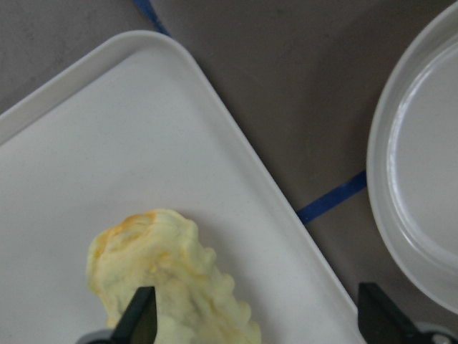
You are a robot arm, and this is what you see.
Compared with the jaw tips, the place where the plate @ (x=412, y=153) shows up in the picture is higher.
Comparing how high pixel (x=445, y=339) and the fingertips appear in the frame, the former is lower.
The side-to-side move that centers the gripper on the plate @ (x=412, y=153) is 3.9 in right.
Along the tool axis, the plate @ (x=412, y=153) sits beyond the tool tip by 2.0 in.
